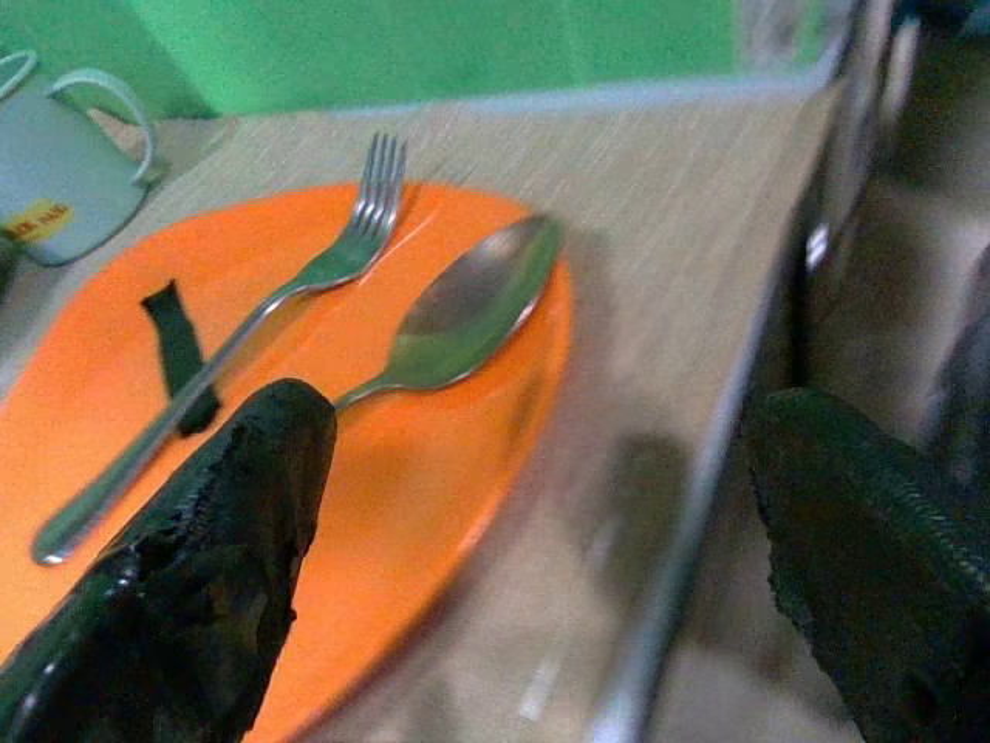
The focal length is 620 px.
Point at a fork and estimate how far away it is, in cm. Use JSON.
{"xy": [356, 248], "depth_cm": 23.5}
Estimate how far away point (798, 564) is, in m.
0.083
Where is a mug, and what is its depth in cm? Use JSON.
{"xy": [70, 186], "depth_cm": 31.5}
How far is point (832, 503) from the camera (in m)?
0.075
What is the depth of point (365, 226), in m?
0.239
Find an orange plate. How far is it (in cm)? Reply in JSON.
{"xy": [427, 463], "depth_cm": 16.8}
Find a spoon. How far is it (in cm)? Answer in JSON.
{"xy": [472, 308], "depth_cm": 19.2}
